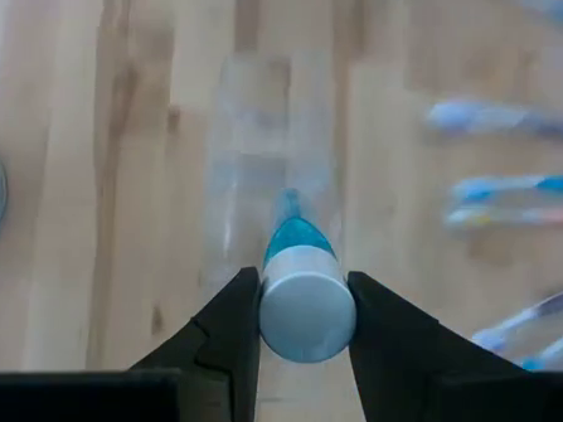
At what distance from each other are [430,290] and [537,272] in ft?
0.259

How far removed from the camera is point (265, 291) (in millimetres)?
93

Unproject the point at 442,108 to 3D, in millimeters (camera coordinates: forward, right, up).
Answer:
(315, 122, 77)

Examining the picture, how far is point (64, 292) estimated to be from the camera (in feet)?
0.929

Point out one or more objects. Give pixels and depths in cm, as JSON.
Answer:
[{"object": "holder", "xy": [267, 150], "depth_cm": 30.6}, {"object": "white cap", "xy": [301, 289], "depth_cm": 9.1}]

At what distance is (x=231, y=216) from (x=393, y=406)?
0.233m

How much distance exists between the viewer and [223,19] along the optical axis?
32.6 cm

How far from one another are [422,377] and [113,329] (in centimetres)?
26.6

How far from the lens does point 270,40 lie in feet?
1.057

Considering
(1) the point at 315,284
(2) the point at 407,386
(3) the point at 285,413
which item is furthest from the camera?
(3) the point at 285,413

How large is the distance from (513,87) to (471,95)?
34 millimetres

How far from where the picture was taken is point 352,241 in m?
0.297

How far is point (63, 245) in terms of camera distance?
0.289 metres

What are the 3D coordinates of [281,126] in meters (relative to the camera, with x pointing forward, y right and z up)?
(0.310, 0.000, 0.064)

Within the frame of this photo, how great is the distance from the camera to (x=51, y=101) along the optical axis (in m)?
0.309

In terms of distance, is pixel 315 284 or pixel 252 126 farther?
pixel 252 126

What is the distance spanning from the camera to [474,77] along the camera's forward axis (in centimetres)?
32.4
